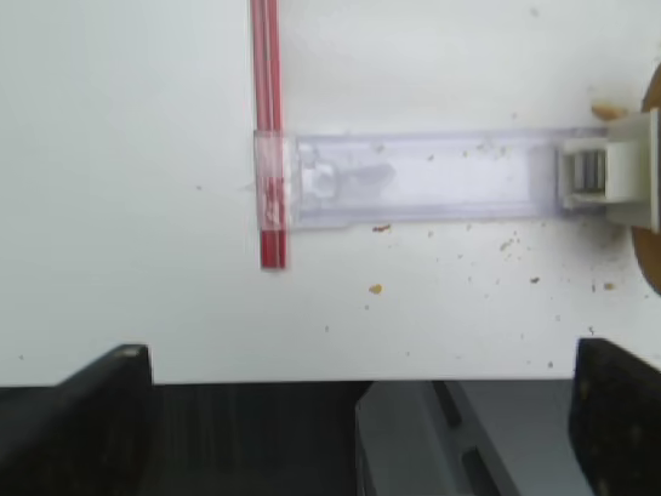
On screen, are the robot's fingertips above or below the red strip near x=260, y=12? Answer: below
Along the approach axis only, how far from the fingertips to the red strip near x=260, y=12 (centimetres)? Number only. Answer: 14.8
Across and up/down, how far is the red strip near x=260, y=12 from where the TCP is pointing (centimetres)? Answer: left: 3.9; up: 7.0
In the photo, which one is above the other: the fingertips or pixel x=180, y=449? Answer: the fingertips
